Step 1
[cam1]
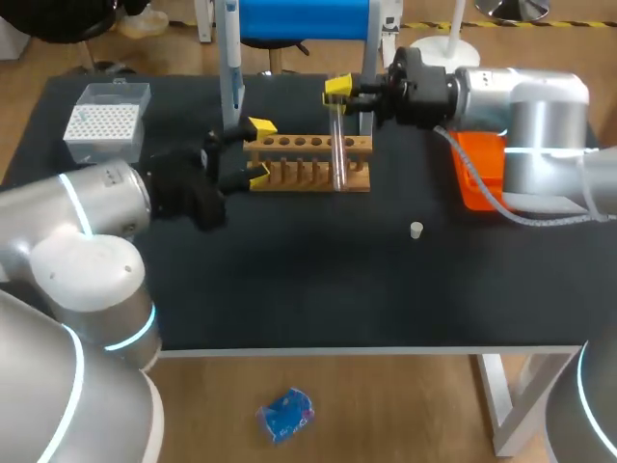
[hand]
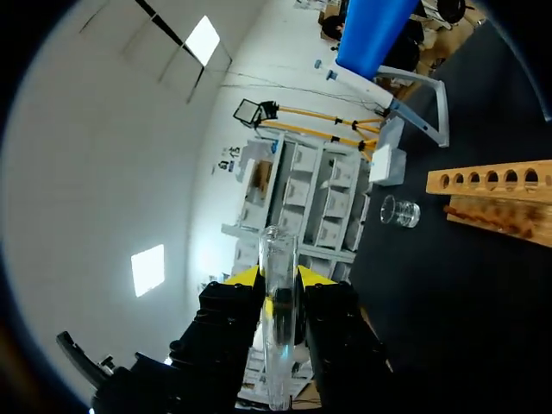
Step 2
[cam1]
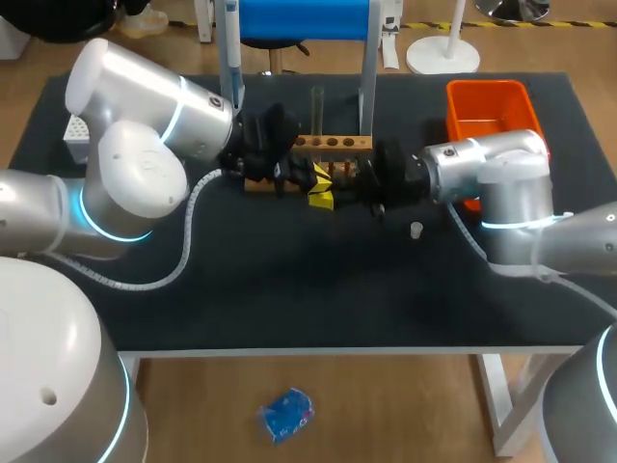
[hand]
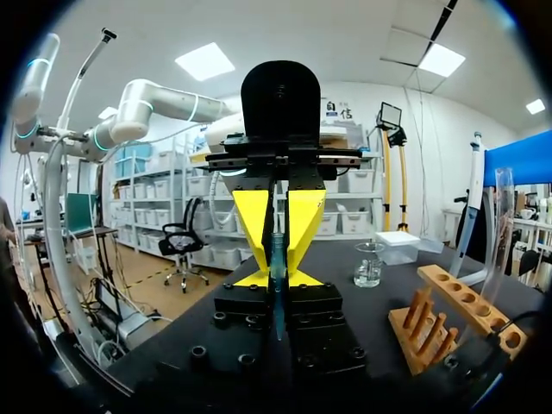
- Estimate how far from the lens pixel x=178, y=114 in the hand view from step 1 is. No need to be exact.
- 6 feet
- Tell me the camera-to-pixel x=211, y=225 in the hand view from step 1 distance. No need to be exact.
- 8 feet
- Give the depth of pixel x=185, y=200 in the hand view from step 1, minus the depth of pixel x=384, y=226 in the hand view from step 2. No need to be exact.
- 3 feet
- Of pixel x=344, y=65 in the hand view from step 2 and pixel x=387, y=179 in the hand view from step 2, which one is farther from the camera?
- pixel x=344, y=65 in the hand view from step 2
